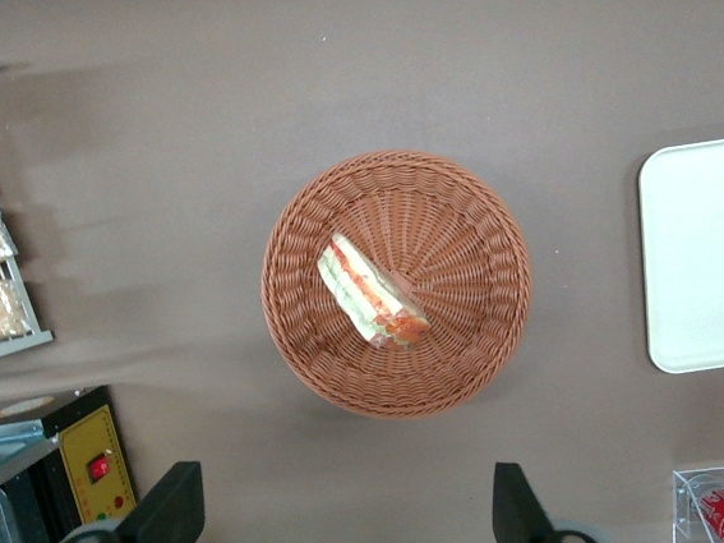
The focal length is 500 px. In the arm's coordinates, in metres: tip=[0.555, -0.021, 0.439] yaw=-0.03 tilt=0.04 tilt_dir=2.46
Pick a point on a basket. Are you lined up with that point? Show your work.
Basket: at (420, 215)
Spot straight below the gripper: (384, 320)
Gap right in the image ≈ 0.039 m
Gap up in the image ≈ 0.102 m
Image right, in the arm's axes = (cos(yaw), sin(yaw)) = (cos(-0.03), sin(-0.03)) = (1.000, -0.030)
Image up, in the arm's axes = (-sin(yaw), cos(yaw)) = (0.030, 1.000)
Move = gap right * image right + gap up * image up = 0.039 * (1.000, -0.030) + 0.102 * (0.030, 1.000) = (0.042, 0.101) m
Goal = tip + move = (0.555, -0.021) + (0.042, 0.101) = (0.597, 0.080) m
Length of the move = sqrt(0.042^2 + 0.101^2) = 0.109 m
Lined up (within 0.02 m)? 0.109 >= 0.02, so no
